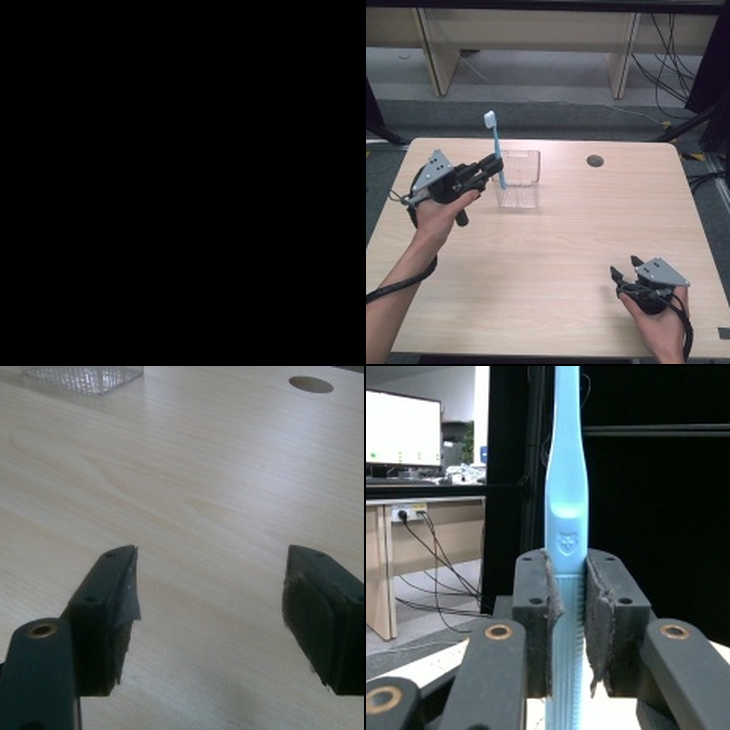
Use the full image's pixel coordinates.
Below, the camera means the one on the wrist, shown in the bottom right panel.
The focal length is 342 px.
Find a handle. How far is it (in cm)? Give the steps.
Pixel: (564, 561)
Edges: (549, 554), (586, 554)
Size in the image = 586 - 549 = 37 px
True size ≈ 1.1 cm
Distance from the camera = focal length · true size / size in the image = 342 · 1.1 / 37 = 10.2 cm
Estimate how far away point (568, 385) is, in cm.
9.0
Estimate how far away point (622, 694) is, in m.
0.082
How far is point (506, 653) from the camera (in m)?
0.065
